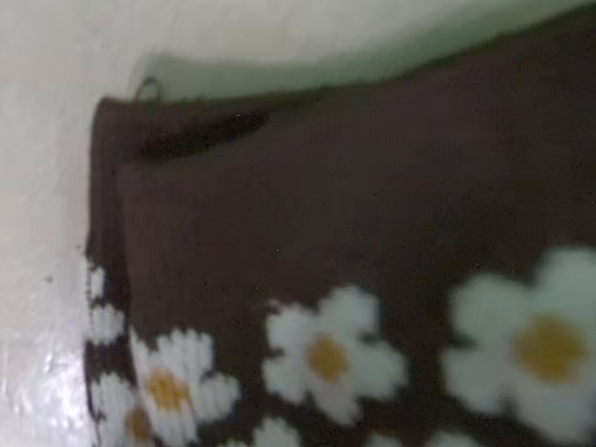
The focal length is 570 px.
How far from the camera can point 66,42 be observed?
0.102m

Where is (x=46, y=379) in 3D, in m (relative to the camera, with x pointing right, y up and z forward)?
(-0.051, -0.030, 0.110)

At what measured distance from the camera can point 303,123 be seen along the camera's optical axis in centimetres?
9.9

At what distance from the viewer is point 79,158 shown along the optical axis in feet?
0.342

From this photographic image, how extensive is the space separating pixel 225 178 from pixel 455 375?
0.143ft

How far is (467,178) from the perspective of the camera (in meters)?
0.097

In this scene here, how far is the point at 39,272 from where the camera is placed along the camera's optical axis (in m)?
0.107

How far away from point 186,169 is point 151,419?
4.3cm

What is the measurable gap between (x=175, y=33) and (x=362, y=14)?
3.1 cm

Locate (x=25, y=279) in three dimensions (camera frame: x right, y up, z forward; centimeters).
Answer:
(-5.4, -1.1, 10.7)

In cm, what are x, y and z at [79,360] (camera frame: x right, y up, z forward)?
(-4.3, -2.6, 10.9)

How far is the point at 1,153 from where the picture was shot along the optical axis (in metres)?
0.104

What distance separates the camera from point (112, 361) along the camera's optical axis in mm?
104

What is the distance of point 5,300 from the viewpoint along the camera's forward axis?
0.107 m

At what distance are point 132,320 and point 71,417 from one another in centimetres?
2.9

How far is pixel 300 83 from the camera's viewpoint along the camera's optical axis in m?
0.105

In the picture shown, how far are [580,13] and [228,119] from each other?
5.0 centimetres
